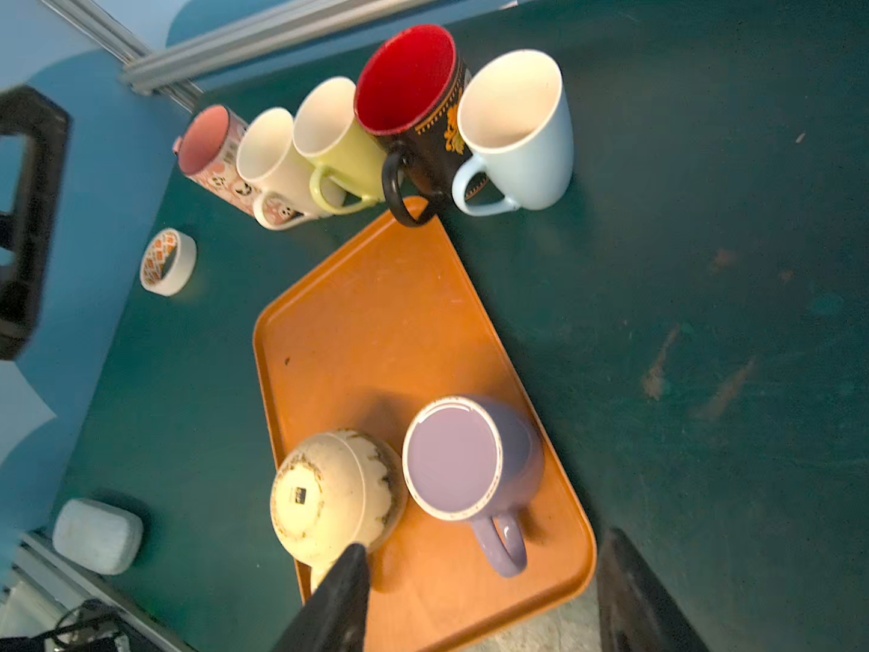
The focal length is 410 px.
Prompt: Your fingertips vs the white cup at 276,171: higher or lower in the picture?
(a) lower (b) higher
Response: a

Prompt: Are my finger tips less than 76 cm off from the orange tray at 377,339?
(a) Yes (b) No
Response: a

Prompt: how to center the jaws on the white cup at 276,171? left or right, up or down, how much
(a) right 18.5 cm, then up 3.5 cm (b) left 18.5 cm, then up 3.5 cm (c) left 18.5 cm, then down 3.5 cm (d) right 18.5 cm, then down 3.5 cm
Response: b

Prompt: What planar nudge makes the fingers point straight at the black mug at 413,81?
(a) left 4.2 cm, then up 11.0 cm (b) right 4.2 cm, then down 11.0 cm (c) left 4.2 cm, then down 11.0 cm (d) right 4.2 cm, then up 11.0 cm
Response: a

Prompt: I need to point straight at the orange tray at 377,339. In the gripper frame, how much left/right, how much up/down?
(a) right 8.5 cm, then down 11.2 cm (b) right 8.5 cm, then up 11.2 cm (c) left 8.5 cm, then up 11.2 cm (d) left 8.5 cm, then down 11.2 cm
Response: d

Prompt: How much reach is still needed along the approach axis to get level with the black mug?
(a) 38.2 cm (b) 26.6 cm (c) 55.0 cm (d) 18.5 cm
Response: a

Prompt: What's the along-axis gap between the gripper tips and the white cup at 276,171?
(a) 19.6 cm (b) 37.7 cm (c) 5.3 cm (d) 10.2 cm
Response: b

